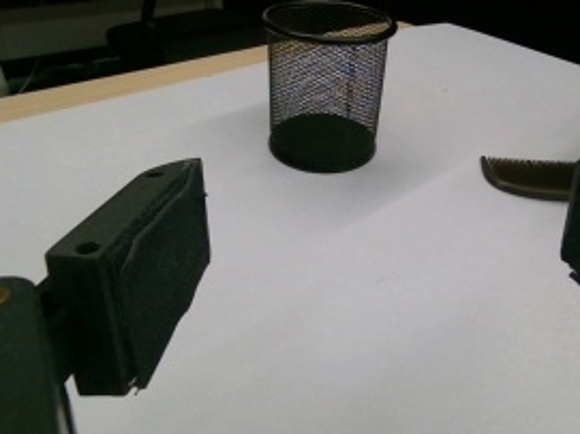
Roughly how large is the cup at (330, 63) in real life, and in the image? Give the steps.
Actual size ≈ 12.7 cm
Edge pixels: (330, 1), (330, 172)
Size in pixels = 172 - 1 = 171 px
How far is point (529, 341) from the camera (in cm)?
22.8
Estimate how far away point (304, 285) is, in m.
0.247
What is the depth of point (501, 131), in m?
0.413
